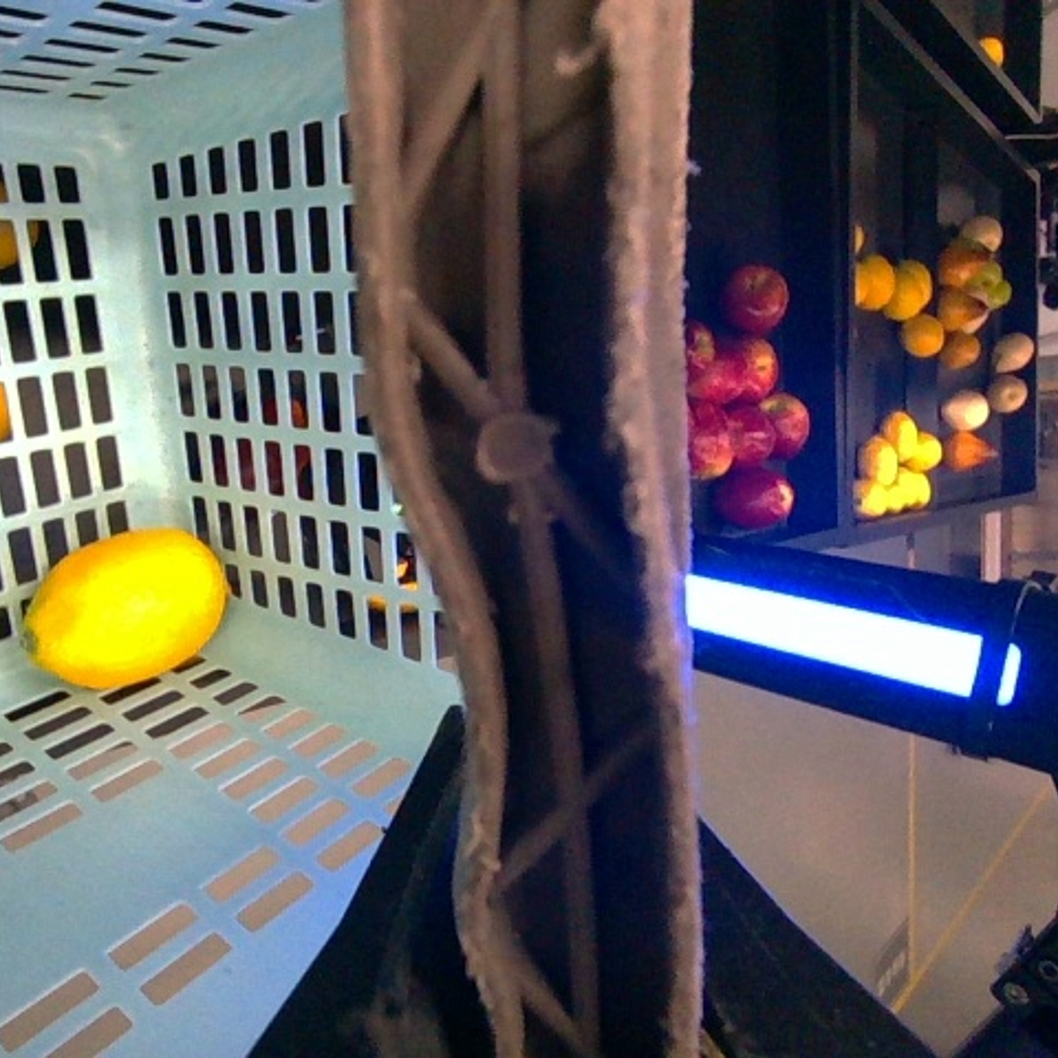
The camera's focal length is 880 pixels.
Question: How wide is the small bright yellow oval lemon where the fingers would close on it? In m, please.
Answer: Maybe 0.076 metres.

Question: How far off is the bright blue-white light strip from whoever took this picture? In m, please.
Answer: Maybe 0.289 metres.

Question: I need to know which of the small bright yellow oval lemon and the basket is farther from the camera.
Answer: The small bright yellow oval lemon, it's more distant.

